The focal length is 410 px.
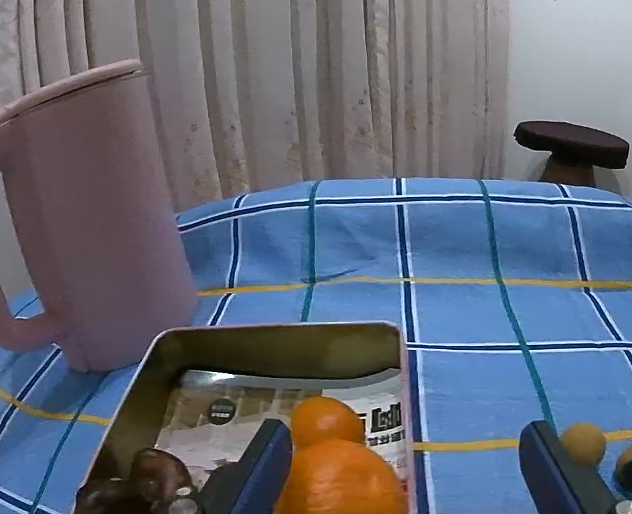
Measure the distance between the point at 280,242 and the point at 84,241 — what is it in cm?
17.4

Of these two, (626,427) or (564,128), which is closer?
(626,427)

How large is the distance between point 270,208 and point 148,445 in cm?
23.8

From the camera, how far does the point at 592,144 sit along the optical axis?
5.234ft

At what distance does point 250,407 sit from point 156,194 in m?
0.17

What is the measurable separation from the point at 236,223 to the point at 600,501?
1.209ft

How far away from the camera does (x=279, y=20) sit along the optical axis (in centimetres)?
103.6

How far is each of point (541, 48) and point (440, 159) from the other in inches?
42.26

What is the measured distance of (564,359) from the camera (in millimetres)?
227

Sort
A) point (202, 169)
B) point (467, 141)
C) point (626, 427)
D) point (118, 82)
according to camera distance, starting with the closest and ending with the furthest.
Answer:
point (626, 427) → point (118, 82) → point (202, 169) → point (467, 141)

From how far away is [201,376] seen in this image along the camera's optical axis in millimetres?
252

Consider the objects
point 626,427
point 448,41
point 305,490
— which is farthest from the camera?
point 448,41

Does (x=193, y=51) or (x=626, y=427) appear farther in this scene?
(x=193, y=51)

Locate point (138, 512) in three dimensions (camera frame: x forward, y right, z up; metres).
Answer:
(0.148, -0.087, -0.108)

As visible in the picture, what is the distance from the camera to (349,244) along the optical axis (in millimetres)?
353

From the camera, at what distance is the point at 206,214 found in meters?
0.41

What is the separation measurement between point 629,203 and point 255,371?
0.36m

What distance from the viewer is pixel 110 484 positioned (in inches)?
5.71

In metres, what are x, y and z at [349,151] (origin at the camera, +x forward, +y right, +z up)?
(1.364, 0.102, 0.357)

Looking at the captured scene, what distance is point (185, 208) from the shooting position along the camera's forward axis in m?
1.01

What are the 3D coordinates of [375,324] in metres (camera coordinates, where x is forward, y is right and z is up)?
(0.214, 0.031, -0.036)

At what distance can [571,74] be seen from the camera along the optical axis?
6.363 feet

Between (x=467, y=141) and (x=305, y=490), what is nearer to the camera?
(x=305, y=490)
